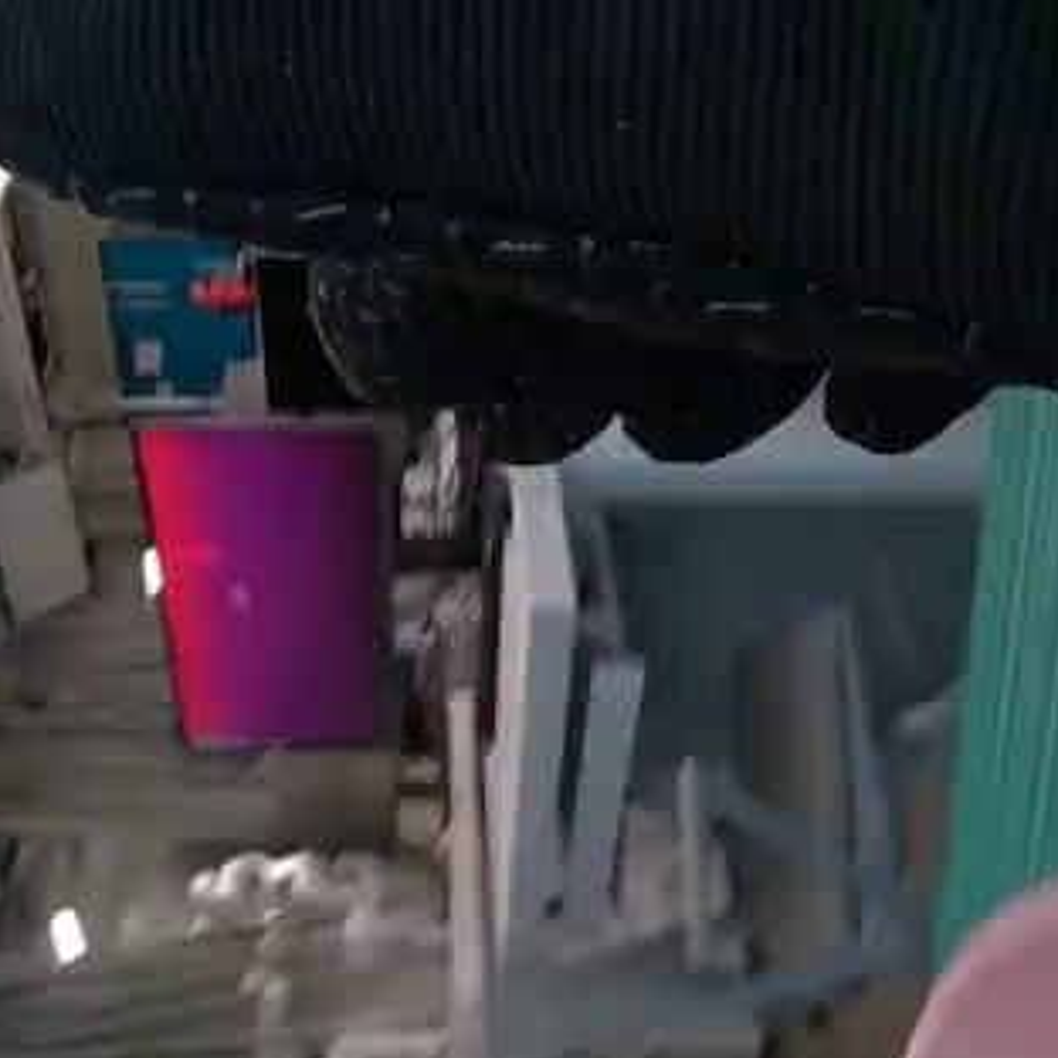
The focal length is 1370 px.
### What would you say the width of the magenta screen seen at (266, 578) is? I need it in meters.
Approximately 0.319 m.

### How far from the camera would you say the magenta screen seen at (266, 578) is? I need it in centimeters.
Maybe 189.8 cm.

